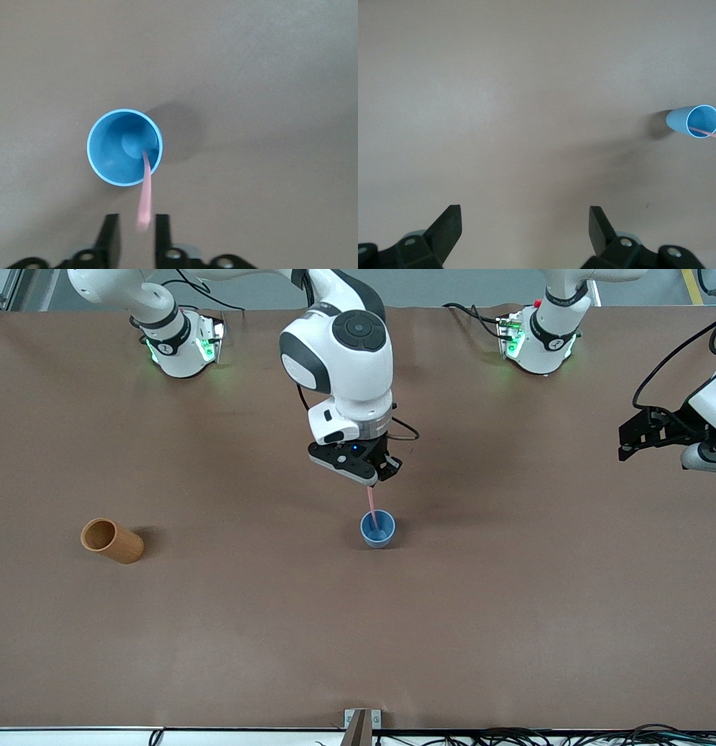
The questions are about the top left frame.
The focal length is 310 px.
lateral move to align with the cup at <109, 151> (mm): left 45
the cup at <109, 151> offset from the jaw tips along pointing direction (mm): 208
